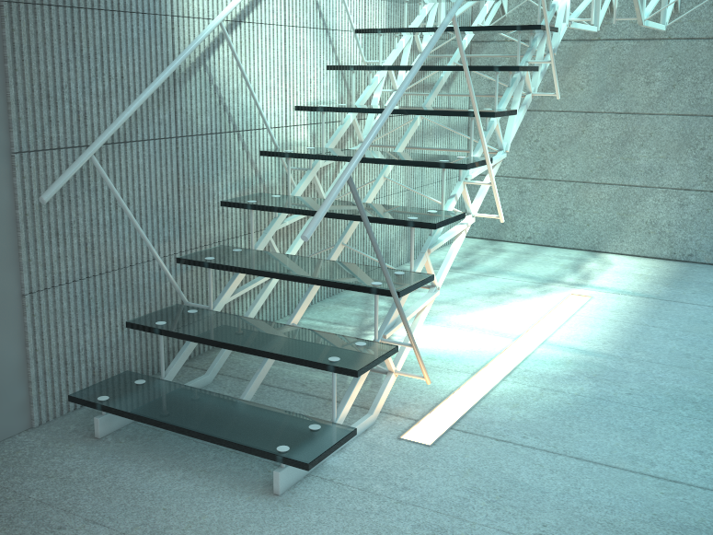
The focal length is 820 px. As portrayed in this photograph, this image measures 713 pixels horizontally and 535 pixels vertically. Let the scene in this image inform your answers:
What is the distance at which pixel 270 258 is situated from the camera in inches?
106

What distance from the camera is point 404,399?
2646 millimetres

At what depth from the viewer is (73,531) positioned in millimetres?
1896

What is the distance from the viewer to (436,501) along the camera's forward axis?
6.66 feet

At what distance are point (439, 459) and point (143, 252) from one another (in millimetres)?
1192

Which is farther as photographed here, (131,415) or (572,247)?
(572,247)

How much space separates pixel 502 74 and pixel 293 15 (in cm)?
193

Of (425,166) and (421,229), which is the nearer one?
(425,166)

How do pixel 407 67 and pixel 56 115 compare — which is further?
pixel 407 67

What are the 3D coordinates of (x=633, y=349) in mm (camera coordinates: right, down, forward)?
(1055, 311, 3119)

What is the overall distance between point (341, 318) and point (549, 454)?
4.55 ft

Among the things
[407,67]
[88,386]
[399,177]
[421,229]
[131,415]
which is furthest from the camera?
[421,229]

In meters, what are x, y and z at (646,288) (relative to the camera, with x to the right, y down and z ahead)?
(1.41, 0.10, 3.98)

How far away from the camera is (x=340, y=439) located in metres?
2.11

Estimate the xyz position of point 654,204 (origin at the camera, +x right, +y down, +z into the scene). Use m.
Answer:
(1.67, -0.35, 4.55)

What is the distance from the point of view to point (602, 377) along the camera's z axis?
2.83m

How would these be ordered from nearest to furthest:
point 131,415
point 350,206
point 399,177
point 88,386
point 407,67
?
point 131,415, point 88,386, point 350,206, point 407,67, point 399,177

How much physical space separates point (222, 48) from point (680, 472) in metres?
2.04

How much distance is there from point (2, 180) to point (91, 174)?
30 centimetres

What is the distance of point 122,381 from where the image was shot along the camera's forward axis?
2.48m

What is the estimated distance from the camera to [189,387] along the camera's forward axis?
96.3 inches

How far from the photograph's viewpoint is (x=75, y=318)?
2.51 meters

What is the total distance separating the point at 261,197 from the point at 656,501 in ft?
5.37
